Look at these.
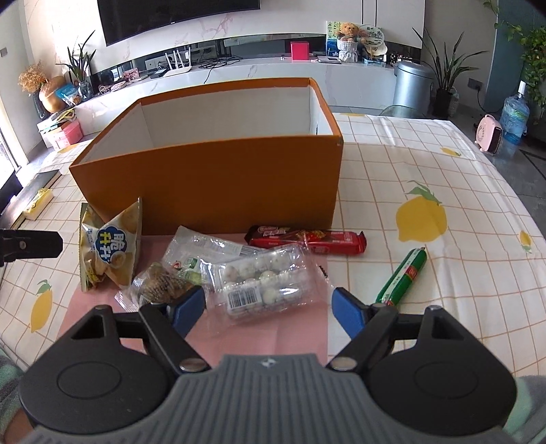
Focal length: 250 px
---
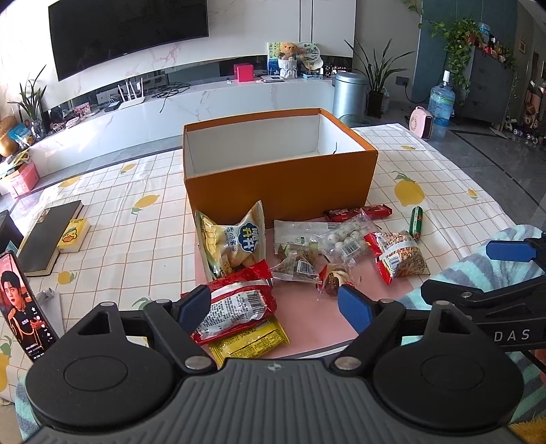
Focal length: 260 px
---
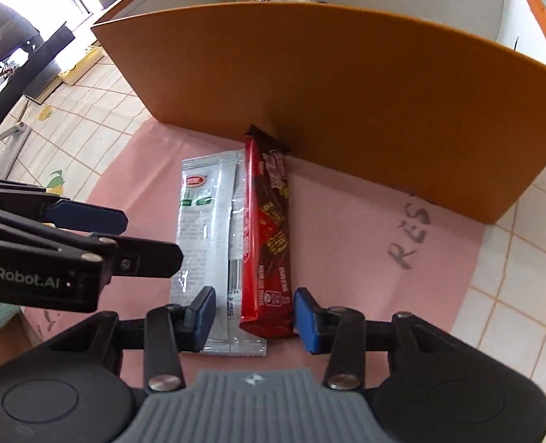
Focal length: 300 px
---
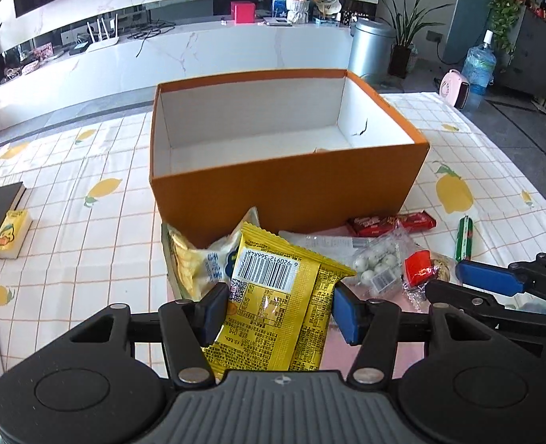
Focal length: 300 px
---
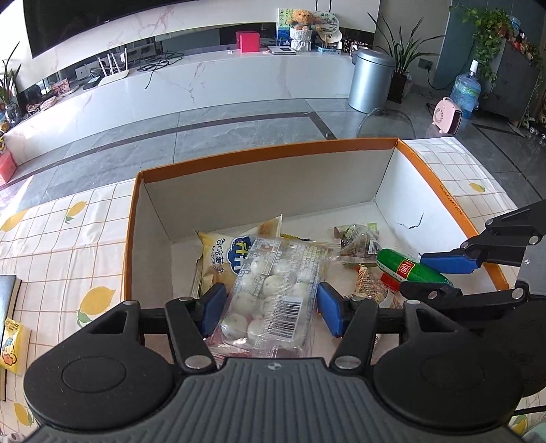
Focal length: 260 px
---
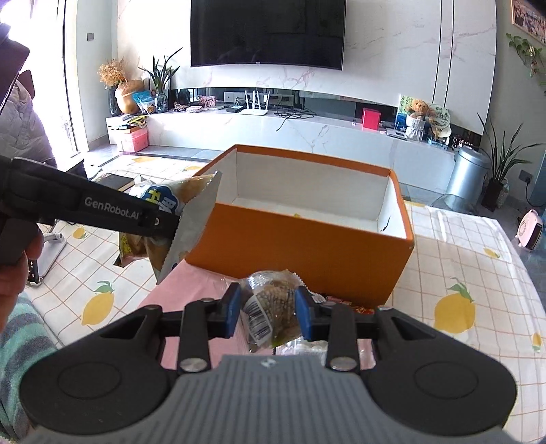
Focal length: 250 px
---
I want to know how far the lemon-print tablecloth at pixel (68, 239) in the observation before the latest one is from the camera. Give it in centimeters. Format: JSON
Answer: {"result_cm": 29.8}
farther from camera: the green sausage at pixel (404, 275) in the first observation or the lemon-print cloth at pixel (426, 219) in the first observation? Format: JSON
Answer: {"result": "lemon-print cloth"}
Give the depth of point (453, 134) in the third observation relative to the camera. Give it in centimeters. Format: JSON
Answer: {"result_cm": 12.0}
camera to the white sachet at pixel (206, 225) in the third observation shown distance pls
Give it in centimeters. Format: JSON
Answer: {"result_cm": 19.3}
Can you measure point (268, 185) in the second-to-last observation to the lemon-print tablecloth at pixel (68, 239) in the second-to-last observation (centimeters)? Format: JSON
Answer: {"result_cm": 31.7}
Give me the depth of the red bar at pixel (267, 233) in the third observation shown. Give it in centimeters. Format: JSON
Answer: {"result_cm": 14.7}
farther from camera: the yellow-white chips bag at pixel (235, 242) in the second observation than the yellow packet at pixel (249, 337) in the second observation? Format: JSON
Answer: {"result": true}
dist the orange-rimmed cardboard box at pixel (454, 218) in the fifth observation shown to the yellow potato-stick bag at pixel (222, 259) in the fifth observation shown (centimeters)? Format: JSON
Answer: {"result_cm": 23.1}
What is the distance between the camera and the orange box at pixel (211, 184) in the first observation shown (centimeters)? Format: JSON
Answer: {"result_cm": 24.1}
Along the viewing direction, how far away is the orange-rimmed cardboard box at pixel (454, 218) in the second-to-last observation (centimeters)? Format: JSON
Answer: {"result_cm": 21.0}
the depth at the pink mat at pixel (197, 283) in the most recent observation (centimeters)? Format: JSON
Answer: {"result_cm": 33.8}
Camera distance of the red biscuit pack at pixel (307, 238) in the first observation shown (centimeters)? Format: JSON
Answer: {"result_cm": 25.5}
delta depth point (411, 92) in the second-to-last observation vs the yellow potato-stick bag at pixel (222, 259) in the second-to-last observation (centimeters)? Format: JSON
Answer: {"result_cm": 157.2}
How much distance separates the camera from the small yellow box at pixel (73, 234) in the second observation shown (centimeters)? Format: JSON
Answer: {"result_cm": 36.8}
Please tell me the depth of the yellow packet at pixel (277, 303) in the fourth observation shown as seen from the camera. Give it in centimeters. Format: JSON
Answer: {"result_cm": 14.2}
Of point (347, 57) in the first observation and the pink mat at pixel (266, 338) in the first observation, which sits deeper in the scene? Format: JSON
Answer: {"result": "point (347, 57) in the first observation"}
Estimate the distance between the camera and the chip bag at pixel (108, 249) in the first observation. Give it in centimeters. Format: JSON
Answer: {"result_cm": 21.8}
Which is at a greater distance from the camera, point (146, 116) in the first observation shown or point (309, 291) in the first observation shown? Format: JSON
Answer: {"result": "point (146, 116) in the first observation shown"}
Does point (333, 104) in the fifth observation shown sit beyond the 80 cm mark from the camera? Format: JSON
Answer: {"result": true}
